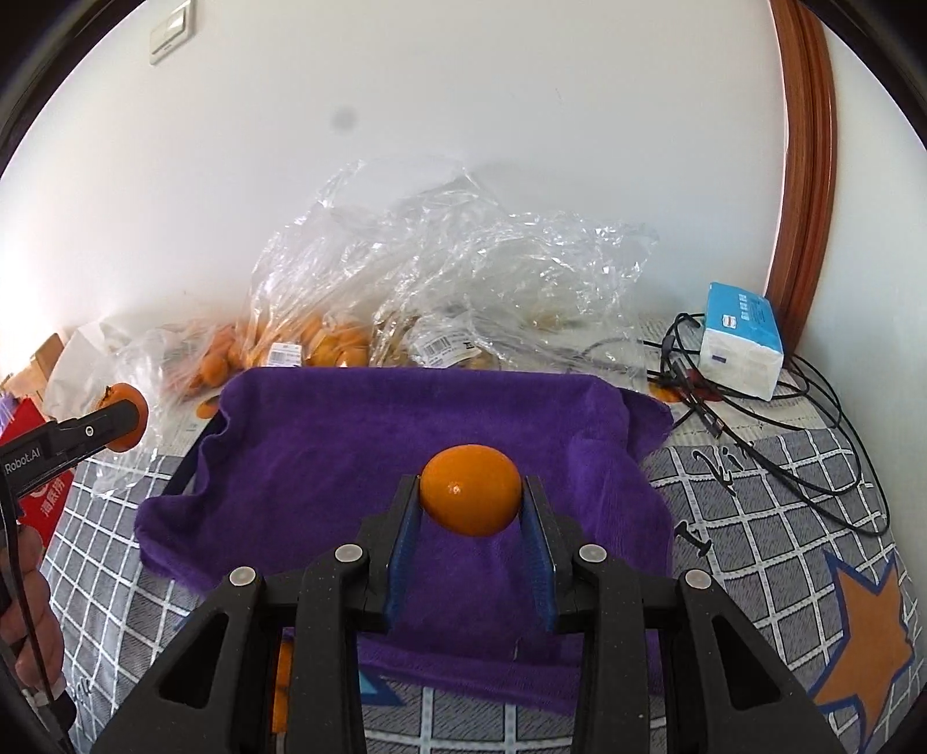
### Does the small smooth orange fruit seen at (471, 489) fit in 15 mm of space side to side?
no

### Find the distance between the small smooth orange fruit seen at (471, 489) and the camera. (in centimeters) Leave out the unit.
10.4

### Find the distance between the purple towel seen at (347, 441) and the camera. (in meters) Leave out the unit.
0.273

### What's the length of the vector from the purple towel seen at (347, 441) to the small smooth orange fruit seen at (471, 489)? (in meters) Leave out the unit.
0.197

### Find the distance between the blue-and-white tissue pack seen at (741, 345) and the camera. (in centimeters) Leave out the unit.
25.7

